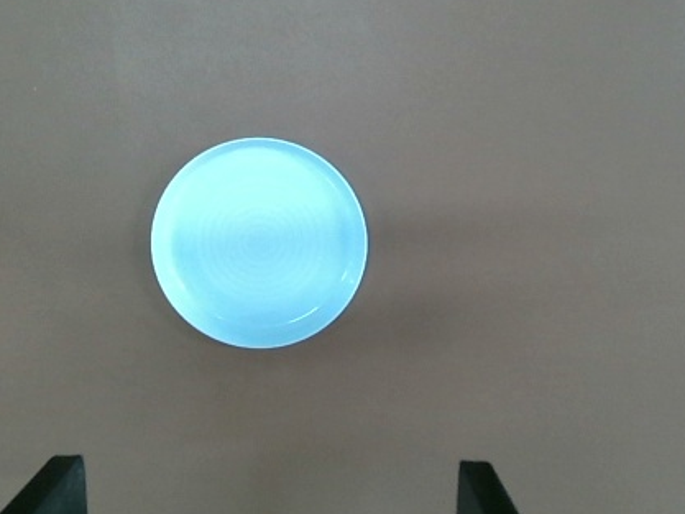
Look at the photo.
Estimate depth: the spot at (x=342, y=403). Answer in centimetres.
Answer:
59.9 cm
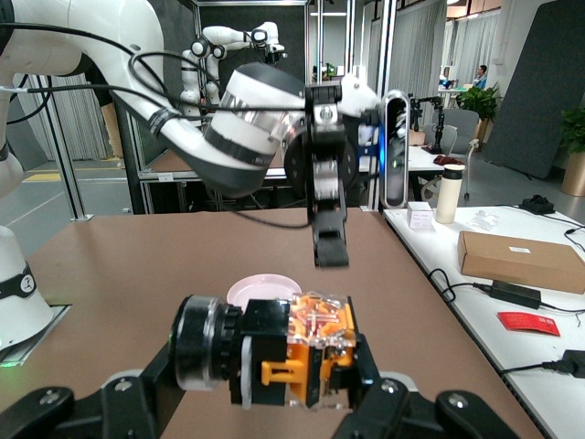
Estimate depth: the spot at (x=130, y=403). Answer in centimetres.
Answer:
10.4 cm
